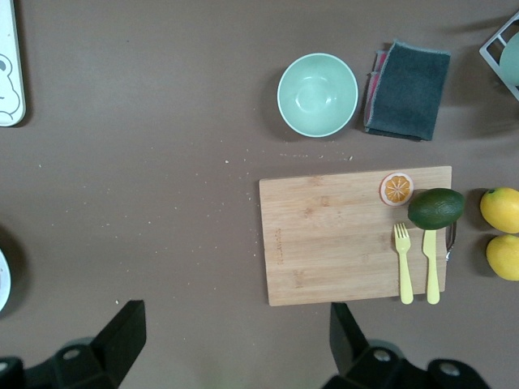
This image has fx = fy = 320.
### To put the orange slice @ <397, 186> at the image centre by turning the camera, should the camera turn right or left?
right

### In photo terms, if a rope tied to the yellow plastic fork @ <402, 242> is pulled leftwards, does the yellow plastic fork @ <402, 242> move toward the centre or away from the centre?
toward the centre

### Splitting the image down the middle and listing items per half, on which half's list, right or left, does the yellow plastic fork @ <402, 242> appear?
right

